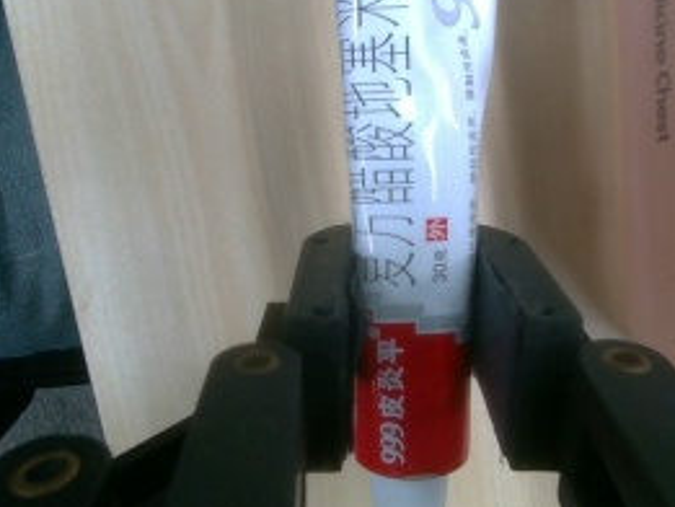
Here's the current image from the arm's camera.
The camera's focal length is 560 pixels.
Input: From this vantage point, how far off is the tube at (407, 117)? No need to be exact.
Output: 7 cm
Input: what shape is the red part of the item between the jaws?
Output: roughly cylindrical
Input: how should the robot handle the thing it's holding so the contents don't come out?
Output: gently, without squeezing hard
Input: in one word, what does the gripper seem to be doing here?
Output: grasping
